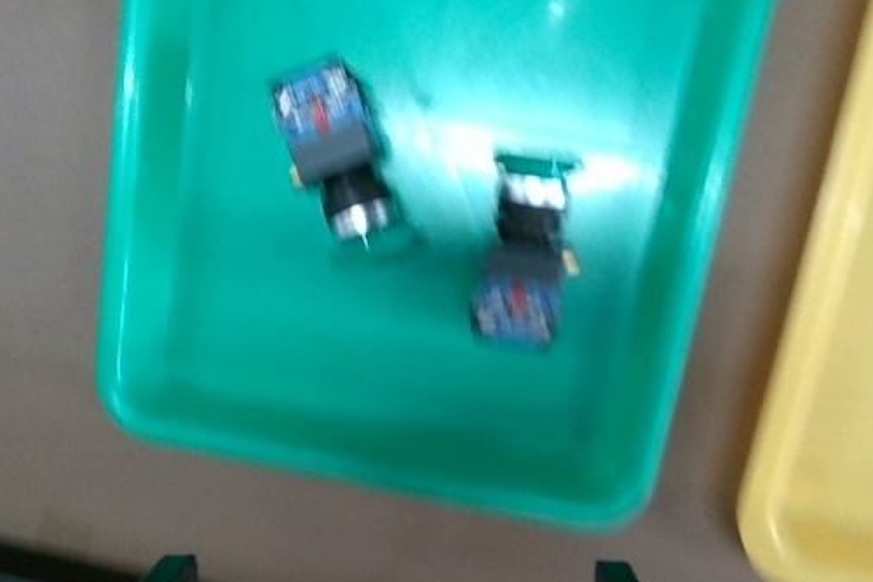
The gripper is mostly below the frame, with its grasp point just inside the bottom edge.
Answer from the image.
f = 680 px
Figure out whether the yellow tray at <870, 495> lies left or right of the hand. Right
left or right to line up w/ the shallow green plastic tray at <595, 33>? Right
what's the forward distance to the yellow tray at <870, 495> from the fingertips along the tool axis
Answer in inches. Around 5.3in
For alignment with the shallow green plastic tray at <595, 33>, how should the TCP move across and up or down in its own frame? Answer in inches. 2.9in right, 6.7in up
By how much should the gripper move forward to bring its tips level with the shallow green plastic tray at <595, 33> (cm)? Around 13.5cm
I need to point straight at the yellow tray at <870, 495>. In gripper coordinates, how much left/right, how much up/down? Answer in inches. 8.1in right, 1.2in down
